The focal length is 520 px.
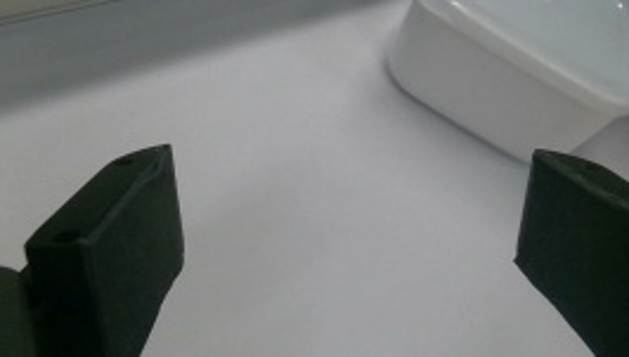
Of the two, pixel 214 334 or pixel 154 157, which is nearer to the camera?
pixel 154 157

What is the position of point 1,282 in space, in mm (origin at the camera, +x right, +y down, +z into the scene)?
(-44, 15, 71)

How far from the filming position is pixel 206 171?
0.723ft

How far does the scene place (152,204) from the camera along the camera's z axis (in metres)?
0.092

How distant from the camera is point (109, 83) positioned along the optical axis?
229 mm

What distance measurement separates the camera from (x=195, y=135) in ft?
0.751

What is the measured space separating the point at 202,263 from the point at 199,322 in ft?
0.077

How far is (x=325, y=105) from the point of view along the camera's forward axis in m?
0.266

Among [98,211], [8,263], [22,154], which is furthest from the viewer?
[22,154]

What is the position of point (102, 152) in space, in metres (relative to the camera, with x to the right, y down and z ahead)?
(-0.086, -0.010, 0.209)

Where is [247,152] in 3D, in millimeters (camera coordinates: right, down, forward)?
(-30, -12, 233)

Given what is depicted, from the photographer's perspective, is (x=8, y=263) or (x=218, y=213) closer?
(x=8, y=263)

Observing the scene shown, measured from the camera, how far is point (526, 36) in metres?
0.246

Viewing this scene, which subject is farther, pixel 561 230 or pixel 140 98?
pixel 140 98

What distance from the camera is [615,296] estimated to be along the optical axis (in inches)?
3.19

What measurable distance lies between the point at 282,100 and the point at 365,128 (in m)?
0.045

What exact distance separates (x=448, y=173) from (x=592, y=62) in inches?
3.45

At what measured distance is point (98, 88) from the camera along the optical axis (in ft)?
0.739

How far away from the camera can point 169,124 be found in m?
0.228

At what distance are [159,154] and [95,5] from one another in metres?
0.188

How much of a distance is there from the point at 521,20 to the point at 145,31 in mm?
184

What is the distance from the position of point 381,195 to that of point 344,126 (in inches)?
1.64

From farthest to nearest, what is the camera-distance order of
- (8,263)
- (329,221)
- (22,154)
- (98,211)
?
(329,221), (22,154), (8,263), (98,211)
